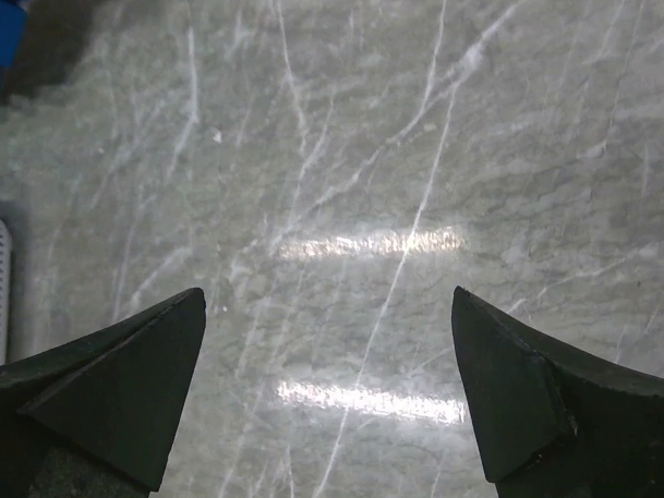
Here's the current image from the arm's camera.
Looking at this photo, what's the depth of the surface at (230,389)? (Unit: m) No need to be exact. 0.37
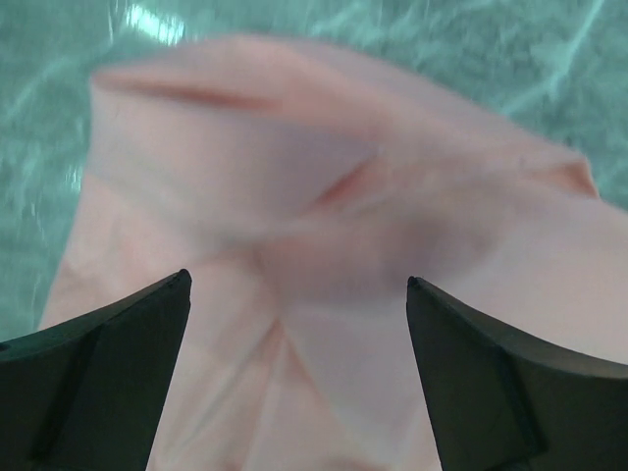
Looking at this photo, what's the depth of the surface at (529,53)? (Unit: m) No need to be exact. 0.19
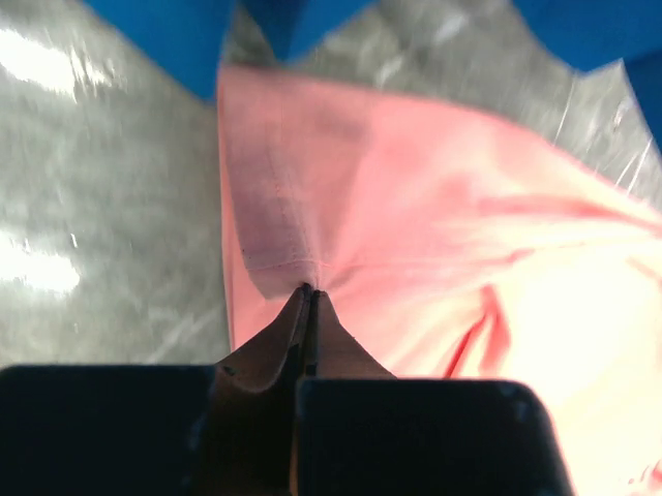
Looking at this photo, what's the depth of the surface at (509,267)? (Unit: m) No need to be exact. 0.27
